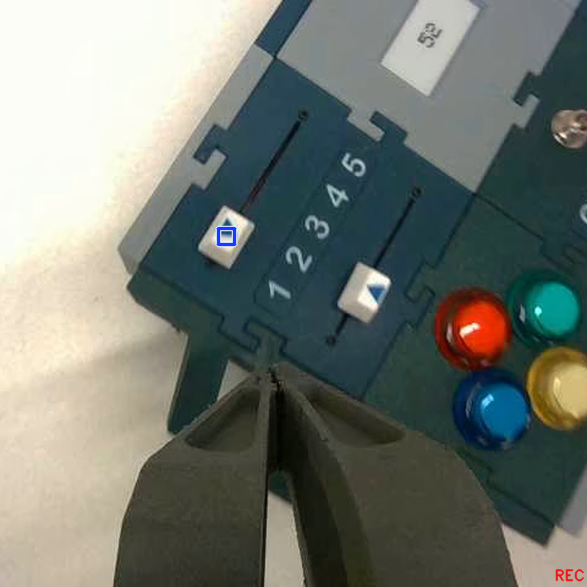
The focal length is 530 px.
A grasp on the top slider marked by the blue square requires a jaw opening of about 1.4 cm.
